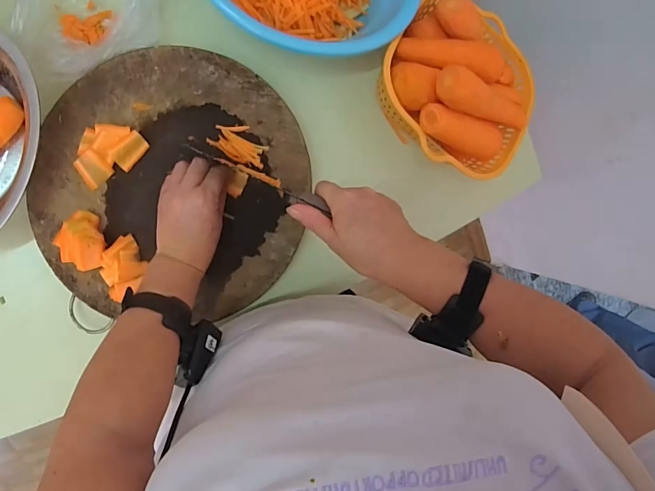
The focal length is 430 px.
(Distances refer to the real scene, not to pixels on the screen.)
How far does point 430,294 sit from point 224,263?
0.247 meters

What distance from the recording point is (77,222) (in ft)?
1.345

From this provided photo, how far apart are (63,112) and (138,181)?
128 millimetres

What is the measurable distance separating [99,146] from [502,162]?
0.515 meters

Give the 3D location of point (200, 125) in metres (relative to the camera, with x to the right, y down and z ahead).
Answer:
(-0.144, -0.141, 0.471)

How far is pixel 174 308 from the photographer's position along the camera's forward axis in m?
0.379

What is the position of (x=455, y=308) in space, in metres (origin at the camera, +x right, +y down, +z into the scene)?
(0.114, 0.053, 0.363)

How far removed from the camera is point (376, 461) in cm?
18.6

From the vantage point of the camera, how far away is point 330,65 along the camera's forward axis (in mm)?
578

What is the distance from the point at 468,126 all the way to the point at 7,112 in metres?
0.561

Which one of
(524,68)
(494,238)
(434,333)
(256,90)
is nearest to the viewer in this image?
(434,333)

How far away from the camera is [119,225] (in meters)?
0.457

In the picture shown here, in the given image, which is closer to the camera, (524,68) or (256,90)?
(256,90)

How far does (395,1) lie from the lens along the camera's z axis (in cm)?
49.4

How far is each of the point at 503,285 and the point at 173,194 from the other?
32.9cm

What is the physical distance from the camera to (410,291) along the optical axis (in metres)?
0.382

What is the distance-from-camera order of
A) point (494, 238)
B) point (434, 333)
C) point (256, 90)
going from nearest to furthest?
1. point (434, 333)
2. point (256, 90)
3. point (494, 238)

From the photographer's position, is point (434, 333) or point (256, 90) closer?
point (434, 333)

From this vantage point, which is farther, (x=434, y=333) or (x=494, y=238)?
(x=494, y=238)

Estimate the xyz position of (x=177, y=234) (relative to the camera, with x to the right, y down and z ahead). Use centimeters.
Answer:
(-15.2, -1.1, 41.7)

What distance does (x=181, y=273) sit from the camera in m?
0.403

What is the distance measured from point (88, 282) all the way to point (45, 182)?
0.132 metres

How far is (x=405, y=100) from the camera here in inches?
19.34
